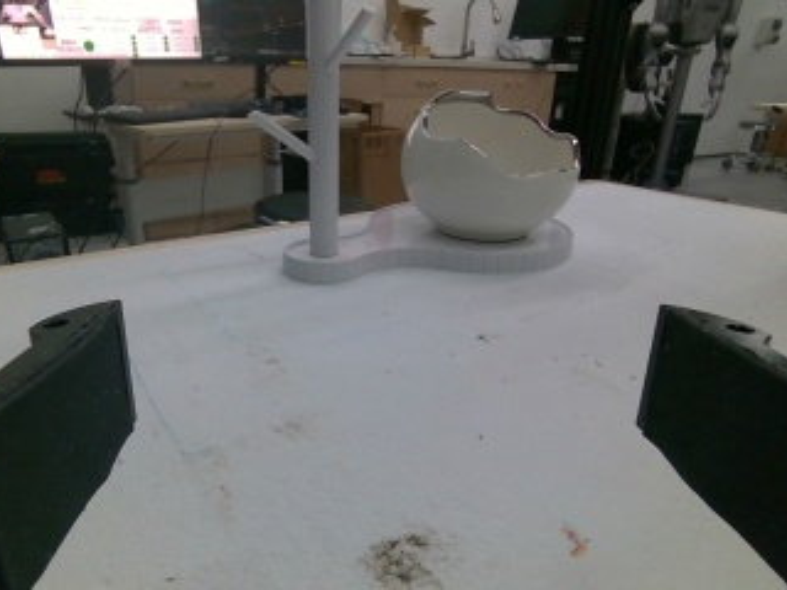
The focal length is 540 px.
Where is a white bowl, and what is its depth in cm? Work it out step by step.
Position in the image: (490, 165)
Endpoints: (408, 133), (557, 208)
Size in the image = √((557 − 408)² + (208 − 133)²) = 167 px
Actual size ≈ 12.3 cm
Distance from the camera = focal length × actual size / size in the image = 540 × 12.3 / 167 = 39.8 cm
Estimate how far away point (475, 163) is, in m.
0.368
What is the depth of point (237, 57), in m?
1.761
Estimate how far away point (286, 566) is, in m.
0.157
